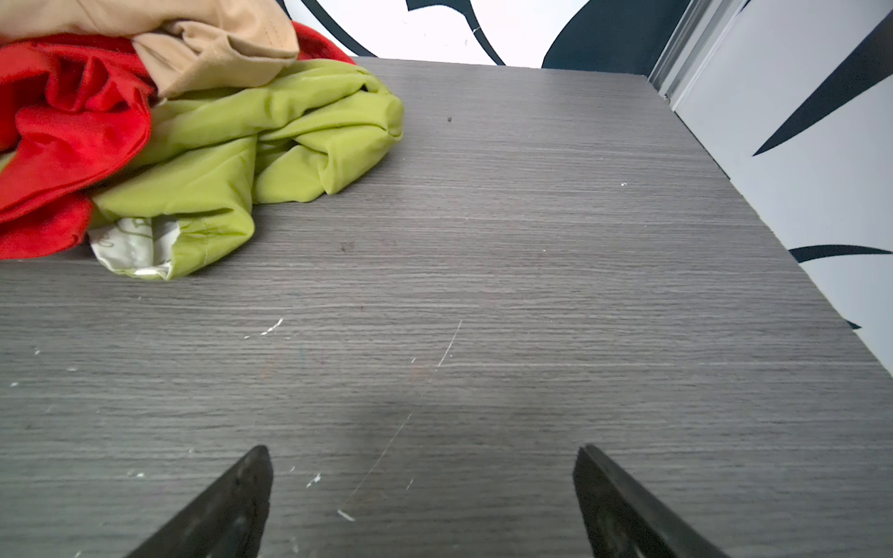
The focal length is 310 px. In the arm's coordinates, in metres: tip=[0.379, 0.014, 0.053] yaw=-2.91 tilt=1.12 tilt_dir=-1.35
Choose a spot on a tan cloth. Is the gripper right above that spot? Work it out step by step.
Tan cloth: pixel (203, 43)
Going straight down, the gripper lands at: (423, 479)
Error right in the picture: about -0.127 m
Error up in the picture: about 0.191 m
Picture right, in the arm's axes = (cos(yaw), sin(yaw)) = (cos(-2.91), sin(-2.91)) = (-0.973, -0.230)
Picture up, in the arm's axes = (-sin(yaw), cos(yaw)) = (0.230, -0.973)
Move = error right * picture right + error up * picture up = -0.127 * (-0.973, -0.230) + 0.191 * (0.230, -0.973) = (0.168, -0.157) m
New position = tip + move = (0.379, 0.014) + (0.168, -0.157) = (0.547, -0.143) m
Distance to move = sqrt(0.168^2 + (-0.157)^2) = 0.230 m
Lined up (within 0.02 m)? 0.230 >= 0.02, so no
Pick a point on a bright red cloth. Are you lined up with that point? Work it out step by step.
Bright red cloth: pixel (317, 47)
Going straight down, the gripper lands at: (423, 479)
Error right in the picture: about -0.085 m
Error up in the picture: about 0.266 m
Picture right, in the arm's axes = (cos(yaw), sin(yaw)) = (cos(-2.91), sin(-2.91)) = (-0.973, -0.230)
Picture up, in the arm's axes = (-sin(yaw), cos(yaw)) = (0.230, -0.973)
Move = error right * picture right + error up * picture up = -0.085 * (-0.973, -0.230) + 0.266 * (0.230, -0.973) = (0.144, -0.239) m
New position = tip + move = (0.379, 0.014) + (0.144, -0.239) = (0.523, -0.225) m
Distance to move = sqrt(0.144^2 + (-0.239)^2) = 0.279 m
Lined up (within 0.02 m)? 0.279 >= 0.02, so no
